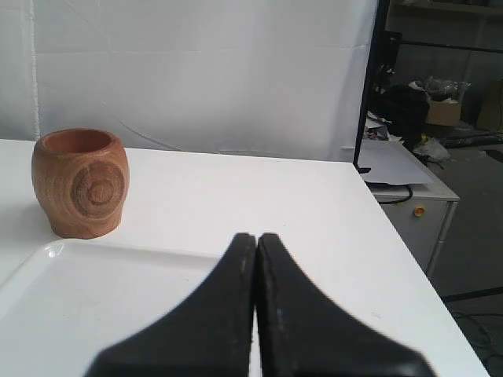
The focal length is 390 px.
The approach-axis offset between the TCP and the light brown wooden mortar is 28.7 cm.
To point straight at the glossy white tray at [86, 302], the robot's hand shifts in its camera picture down.
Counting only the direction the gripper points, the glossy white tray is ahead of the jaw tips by 20.3 cm.
